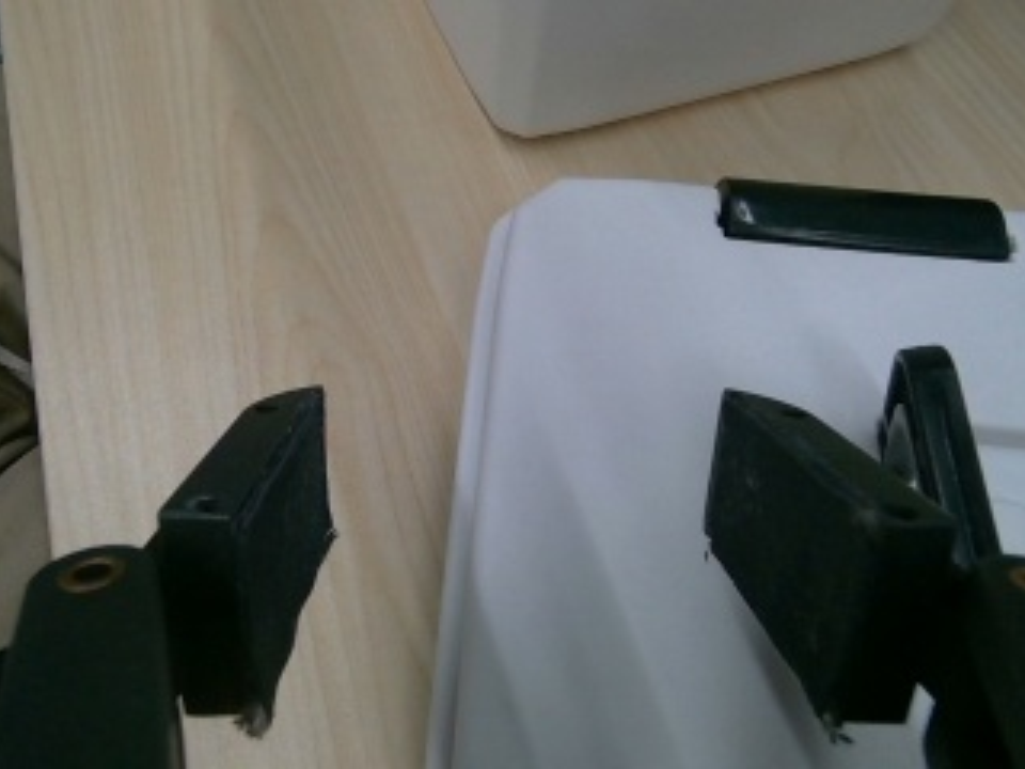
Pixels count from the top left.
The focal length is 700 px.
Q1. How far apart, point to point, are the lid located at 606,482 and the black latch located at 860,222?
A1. ~9.2 centimetres

